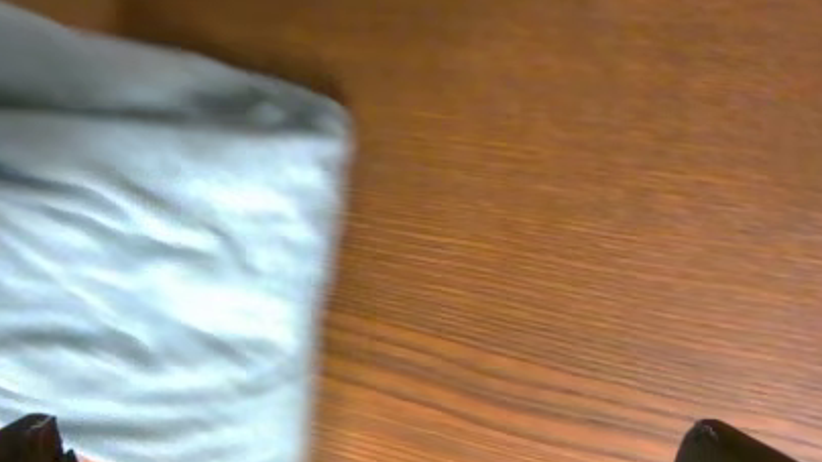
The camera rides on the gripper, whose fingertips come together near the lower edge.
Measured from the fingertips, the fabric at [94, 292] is 238 mm away.
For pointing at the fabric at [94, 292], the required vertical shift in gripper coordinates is down.
